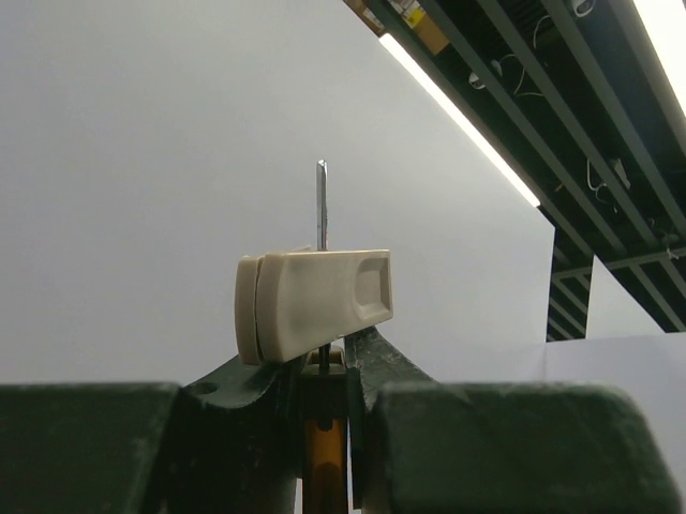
> What's the depth to the surface at (193, 21) in millimetres? Number only.
444
> Depth estimate for the surface at (659, 23), please. In millimetres, please. Number only.
1286
> Estimate the real-world distance between the surface at (623, 127) and the surface at (314, 72). In millimetres, please. Number only.
1632
> Answer this for the image: the surface at (194, 282) closer to the camera than the surface at (543, 168)? True or false?
True
> How far is the surface at (194, 282) away from the surface at (659, 23) in millimetres? Number only.
1612
